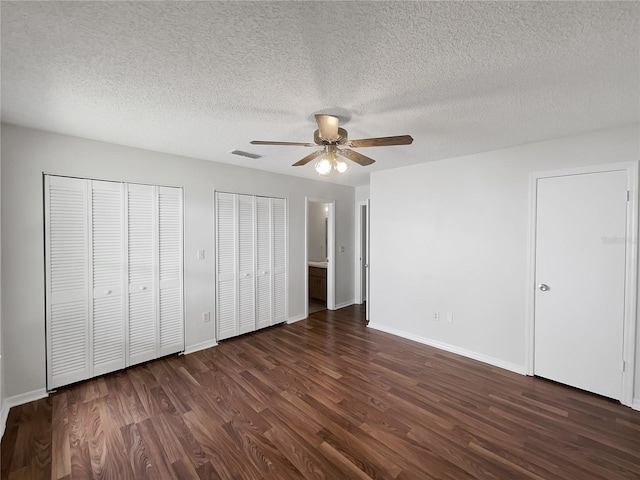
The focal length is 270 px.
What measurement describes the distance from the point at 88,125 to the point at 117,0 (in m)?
1.74

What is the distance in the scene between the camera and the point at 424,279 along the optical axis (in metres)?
3.69

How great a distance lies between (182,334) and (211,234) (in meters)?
1.29

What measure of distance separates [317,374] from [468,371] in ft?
5.38

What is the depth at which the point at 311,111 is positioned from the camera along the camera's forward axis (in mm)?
2039

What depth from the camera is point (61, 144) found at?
2539 mm

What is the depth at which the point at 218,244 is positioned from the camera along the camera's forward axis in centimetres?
365

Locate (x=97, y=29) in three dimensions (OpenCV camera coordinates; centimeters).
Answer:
(-101, -95, 122)

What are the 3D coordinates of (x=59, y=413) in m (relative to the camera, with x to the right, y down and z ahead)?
(-2.17, 1.44, 2.25)

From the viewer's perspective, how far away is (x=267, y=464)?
1769 millimetres

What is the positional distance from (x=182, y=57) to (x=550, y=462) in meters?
3.31

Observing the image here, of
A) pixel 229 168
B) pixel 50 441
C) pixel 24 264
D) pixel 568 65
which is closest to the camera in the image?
pixel 568 65

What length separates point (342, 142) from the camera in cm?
209

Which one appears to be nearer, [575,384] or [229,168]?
[575,384]

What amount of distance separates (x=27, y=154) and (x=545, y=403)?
5061 mm

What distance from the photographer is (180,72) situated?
157cm

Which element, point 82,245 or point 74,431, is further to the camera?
point 82,245

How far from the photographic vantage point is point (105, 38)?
128 centimetres

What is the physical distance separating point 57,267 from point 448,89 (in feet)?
11.8

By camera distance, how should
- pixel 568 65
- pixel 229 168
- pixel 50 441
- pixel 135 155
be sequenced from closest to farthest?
1. pixel 568 65
2. pixel 50 441
3. pixel 135 155
4. pixel 229 168

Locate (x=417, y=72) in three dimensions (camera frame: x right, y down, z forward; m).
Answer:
(0.56, -0.96, 1.56)

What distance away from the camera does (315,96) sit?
1.81 metres
